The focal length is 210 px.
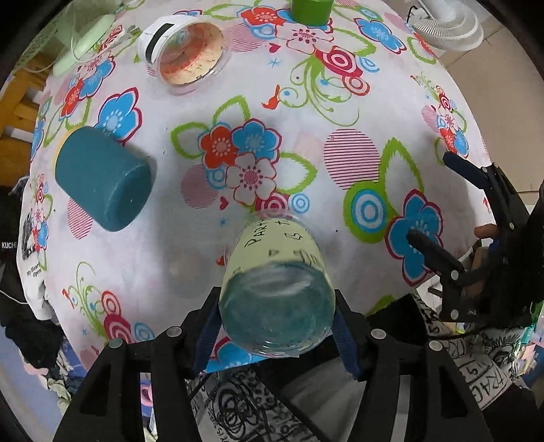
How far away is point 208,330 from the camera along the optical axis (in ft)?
0.276

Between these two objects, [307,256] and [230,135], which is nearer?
[307,256]

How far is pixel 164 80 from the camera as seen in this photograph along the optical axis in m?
0.153

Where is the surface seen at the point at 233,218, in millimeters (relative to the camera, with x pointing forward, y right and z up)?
(168, -33, 15)

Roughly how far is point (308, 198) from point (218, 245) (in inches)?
3.30

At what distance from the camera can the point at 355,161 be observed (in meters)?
0.169

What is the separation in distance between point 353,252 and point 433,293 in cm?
122.6

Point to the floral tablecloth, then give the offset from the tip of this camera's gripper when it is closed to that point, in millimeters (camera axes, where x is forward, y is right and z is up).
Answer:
[306,177], offset (38, 27, 85)

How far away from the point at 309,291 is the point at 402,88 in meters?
0.253

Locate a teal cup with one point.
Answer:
[101,177]

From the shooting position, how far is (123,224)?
0.142 m

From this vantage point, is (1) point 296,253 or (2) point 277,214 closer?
(1) point 296,253

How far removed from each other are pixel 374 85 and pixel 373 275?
20.2 cm

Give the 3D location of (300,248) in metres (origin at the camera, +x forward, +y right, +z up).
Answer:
(0.104, 0.013, -0.006)

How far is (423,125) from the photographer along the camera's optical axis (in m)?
0.170

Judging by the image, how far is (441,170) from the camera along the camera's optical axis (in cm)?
17.4

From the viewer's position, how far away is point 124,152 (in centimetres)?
12.4

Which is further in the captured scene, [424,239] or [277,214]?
[277,214]

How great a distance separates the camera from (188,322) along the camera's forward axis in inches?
3.30
